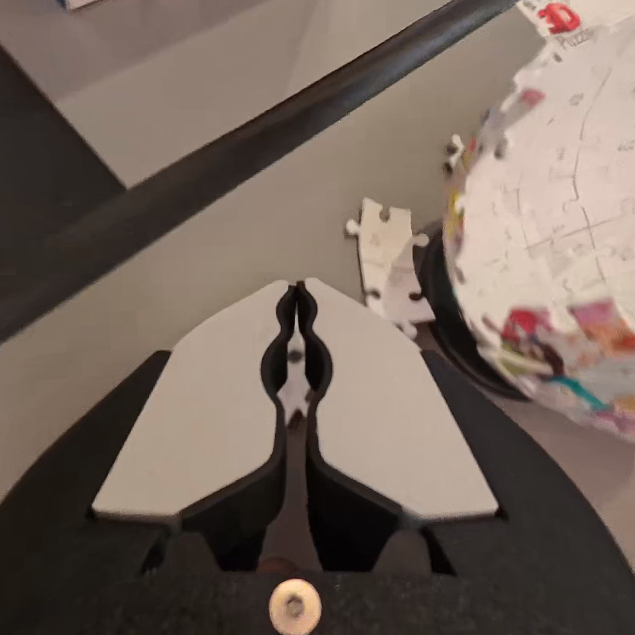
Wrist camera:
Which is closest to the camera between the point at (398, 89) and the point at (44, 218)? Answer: The point at (44, 218)
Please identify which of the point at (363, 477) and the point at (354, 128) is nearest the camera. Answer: The point at (363, 477)
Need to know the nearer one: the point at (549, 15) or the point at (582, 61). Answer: The point at (582, 61)
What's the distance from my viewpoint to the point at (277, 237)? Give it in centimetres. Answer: Approx. 17.8 centimetres
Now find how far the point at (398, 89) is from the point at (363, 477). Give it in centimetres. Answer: Approx. 21.2 centimetres
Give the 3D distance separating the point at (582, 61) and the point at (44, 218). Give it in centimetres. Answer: Approx. 19.1 centimetres
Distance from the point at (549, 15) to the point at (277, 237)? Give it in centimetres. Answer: Approx. 24.4 centimetres
